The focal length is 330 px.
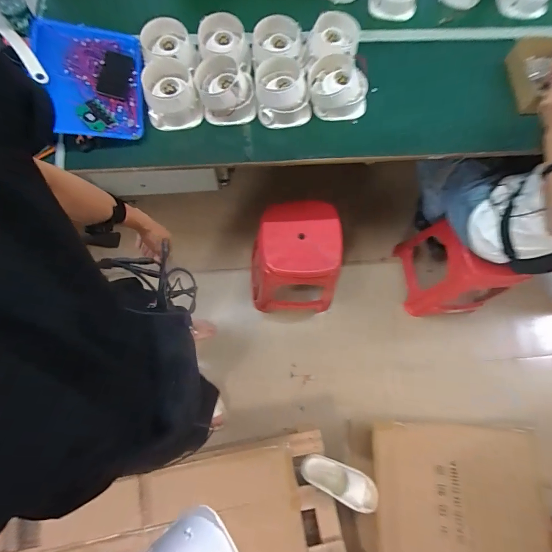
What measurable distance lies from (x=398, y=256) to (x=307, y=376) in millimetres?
680

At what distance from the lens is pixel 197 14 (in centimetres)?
116.1

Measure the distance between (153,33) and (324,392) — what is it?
1.310 metres

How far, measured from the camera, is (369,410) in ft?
4.293

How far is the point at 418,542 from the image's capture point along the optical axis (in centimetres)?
118.6

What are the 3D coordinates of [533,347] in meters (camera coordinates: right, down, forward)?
(1.127, 0.312, 1.431)

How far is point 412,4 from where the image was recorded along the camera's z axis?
37.92 inches

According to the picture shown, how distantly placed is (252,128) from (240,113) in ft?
0.158

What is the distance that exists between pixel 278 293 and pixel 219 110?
0.825m

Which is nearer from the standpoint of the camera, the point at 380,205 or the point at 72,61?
the point at 72,61

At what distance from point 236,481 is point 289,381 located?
1.337 ft

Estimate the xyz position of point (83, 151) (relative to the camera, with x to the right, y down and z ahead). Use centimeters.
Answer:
(-47.9, -31.1, 81.4)

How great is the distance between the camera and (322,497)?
44.85 inches

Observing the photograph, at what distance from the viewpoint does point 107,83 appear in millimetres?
854

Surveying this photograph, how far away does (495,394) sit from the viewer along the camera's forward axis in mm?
1348

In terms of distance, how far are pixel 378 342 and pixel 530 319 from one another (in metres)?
0.704

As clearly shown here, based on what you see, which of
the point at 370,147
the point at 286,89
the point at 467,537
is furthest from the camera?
the point at 467,537

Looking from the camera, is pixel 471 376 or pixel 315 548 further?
pixel 471 376

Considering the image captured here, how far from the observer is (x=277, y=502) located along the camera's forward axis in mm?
1123

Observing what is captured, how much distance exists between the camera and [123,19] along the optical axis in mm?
1228

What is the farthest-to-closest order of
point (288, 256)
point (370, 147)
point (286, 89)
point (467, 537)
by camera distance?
point (467, 537) > point (288, 256) > point (370, 147) > point (286, 89)

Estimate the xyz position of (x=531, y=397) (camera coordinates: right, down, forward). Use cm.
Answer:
(107.2, 50.9, 136.8)

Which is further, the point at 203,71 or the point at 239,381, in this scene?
the point at 239,381
